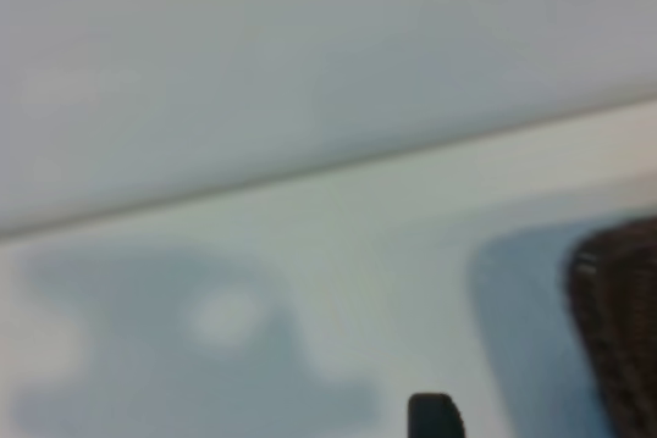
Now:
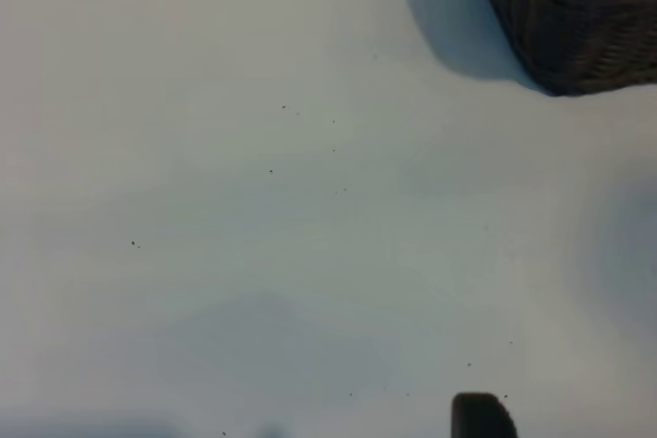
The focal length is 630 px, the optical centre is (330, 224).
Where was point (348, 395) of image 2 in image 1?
out of view
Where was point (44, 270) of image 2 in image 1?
out of view
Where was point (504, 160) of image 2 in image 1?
out of view
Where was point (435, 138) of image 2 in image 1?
out of view
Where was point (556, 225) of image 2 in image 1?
out of view
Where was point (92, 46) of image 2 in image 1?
out of view
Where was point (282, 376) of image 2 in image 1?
out of view
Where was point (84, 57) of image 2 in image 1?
out of view
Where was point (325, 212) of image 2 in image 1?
out of view
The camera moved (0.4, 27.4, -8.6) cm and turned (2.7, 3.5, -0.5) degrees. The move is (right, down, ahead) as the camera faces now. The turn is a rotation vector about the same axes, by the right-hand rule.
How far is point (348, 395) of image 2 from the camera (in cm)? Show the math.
Match in image 1: out of view, so can't triangulate
Depth: about 32.9 cm
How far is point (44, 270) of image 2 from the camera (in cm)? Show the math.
Match in image 1: out of view, so can't triangulate
Depth: about 36.0 cm
